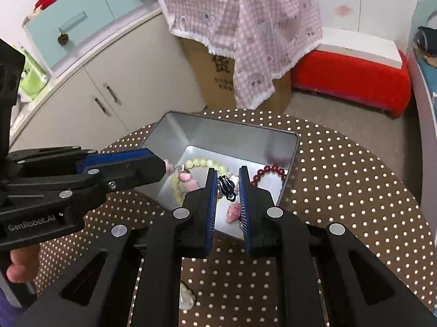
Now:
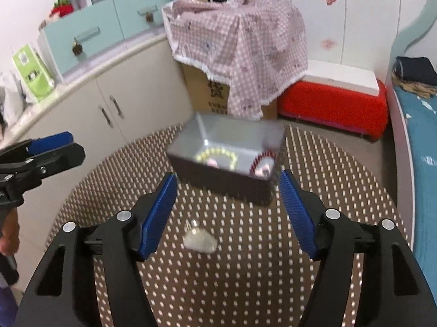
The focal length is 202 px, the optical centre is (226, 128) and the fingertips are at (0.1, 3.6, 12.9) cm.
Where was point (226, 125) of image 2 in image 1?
[214, 129]
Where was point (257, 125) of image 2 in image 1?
[257, 133]
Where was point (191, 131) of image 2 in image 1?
[167, 135]
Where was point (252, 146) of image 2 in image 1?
[251, 156]
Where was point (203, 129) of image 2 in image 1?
[182, 134]
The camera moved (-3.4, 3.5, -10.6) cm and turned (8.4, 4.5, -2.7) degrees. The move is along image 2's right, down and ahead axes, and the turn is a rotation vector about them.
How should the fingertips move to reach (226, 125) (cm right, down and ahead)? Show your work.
In image 1: (214, 129)
Lens distortion: small
With the camera's turn undone = (214, 129) rotated by (-8.4, -4.5, 2.7) degrees = (197, 158)
Shift in y = 158 - 125 = 33 px
Pixels from centre = 158 - 128 = 30 px
Depth = (focal length × move down - pixels from centre × move ahead) / shift = (202 × 3.5 - 30 × (-10.6)) / 33 = (707 - (-318)) / 33 = 1025 / 33 = 31.1 cm
Right of the camera = (x - centre x) × depth / focal length = (226 - 226) × 31.1 / 202 = 0.0 cm
Down from the camera = (y - centre y) × depth / focal length = (125 - 128) × 31.1 / 202 = -0.5 cm
From the fingertips = (right, down, depth) - fingertips = (0.0, -0.5, 31.1) - (0.1, 3.6, 12.9) = (-0.1, -4.1, 18.2) cm
Is that point where the fingertips would close? no
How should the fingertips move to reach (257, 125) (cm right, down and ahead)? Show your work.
In image 1: (257, 133)
Lens distortion: small
With the camera's turn undone = (257, 133) rotated by (-8.4, -4.5, 2.7) degrees = (240, 164)
Shift in y = 164 - 125 = 39 px
Pixels from centre = 164 - 128 = 36 px
Depth = (focal length × move down - pixels from centre × move ahead) / shift = (202 × 3.5 - 36 × (-10.6)) / 39 = (707 - (-381.6)) / 39 = 1088.6 / 39 = 27.9 cm
Right of the camera = (x - centre x) × depth / focal length = (257 - 226) × 27.9 / 202 = 4.3 cm
Down from the camera = (y - centre y) × depth / focal length = (125 - 128) × 27.9 / 202 = -0.4 cm
From the fingertips = (right, down, depth) - fingertips = (4.3, -0.4, 27.9) - (0.1, 3.6, 12.9) = (4.2, -4.0, 15.0) cm
Is that point where the fingertips would close? no
